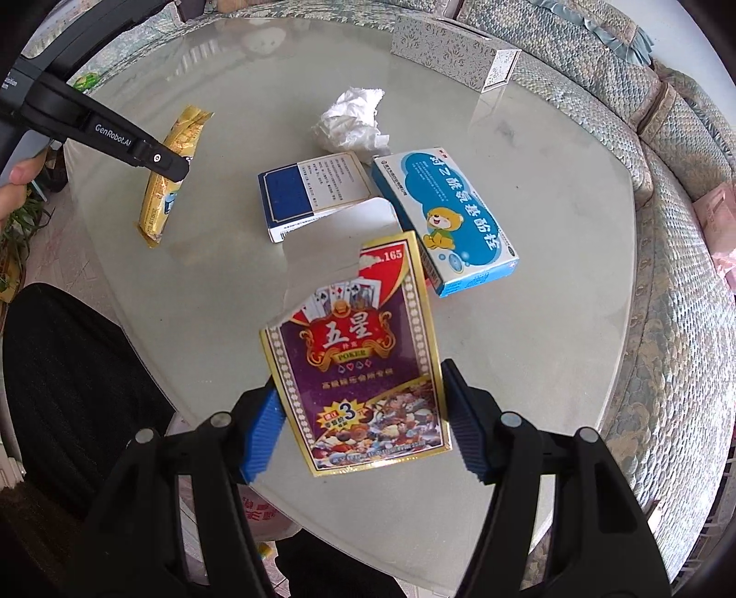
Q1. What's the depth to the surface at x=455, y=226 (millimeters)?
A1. About 164 mm.

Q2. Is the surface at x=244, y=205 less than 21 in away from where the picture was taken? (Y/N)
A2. Y.

